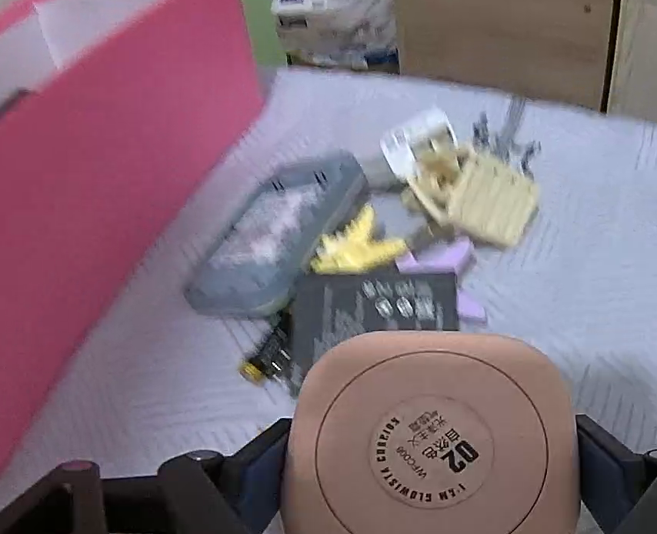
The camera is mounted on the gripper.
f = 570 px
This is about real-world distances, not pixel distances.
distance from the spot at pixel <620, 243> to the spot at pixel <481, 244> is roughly 2.6 inches
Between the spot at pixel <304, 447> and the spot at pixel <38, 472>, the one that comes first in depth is the spot at pixel <304, 447>.
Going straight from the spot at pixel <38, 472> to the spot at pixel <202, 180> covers 7.3 inches.
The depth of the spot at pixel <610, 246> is 9.4 inches.
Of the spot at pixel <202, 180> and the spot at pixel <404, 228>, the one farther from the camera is the spot at pixel <202, 180>.
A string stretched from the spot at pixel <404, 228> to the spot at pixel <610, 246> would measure 3.8 inches.
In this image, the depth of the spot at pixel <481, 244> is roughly 9.9 inches.
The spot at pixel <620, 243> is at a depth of 9.4 inches.
